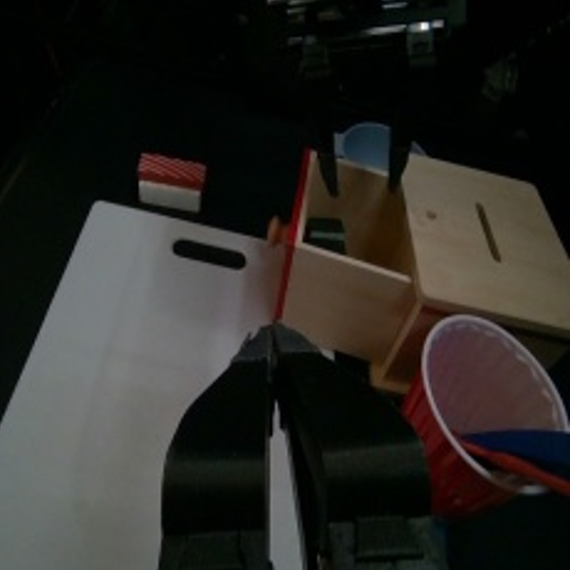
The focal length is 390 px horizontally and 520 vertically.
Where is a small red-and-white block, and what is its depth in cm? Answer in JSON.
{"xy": [164, 182], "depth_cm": 39.8}
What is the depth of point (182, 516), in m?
0.071
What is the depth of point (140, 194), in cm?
40.9
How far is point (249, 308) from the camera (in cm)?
36.4
